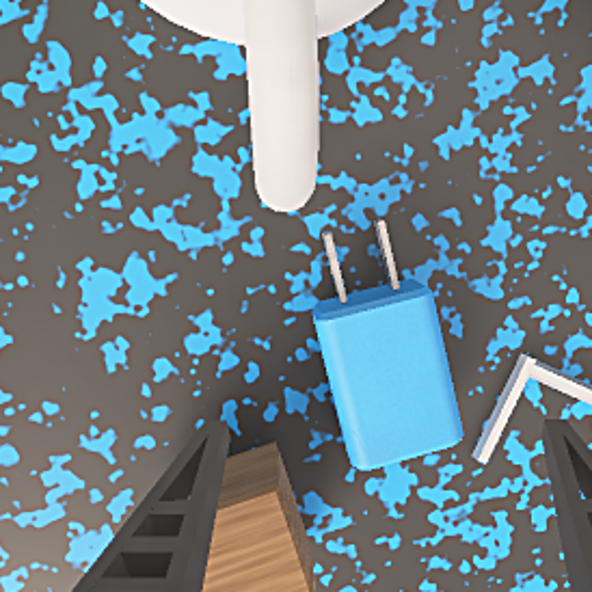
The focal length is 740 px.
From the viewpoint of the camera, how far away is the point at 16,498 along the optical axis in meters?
0.19

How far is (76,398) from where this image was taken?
0.19 meters

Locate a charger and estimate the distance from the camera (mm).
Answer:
[387, 366], 168 mm

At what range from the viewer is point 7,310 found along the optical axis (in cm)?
18.3

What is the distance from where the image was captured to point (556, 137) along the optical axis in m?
0.18

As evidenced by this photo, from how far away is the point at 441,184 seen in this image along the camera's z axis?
0.18m

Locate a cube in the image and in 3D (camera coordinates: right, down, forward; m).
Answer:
(256, 547), at (-0.008, 0.055, 0.164)

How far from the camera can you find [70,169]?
0.18 m
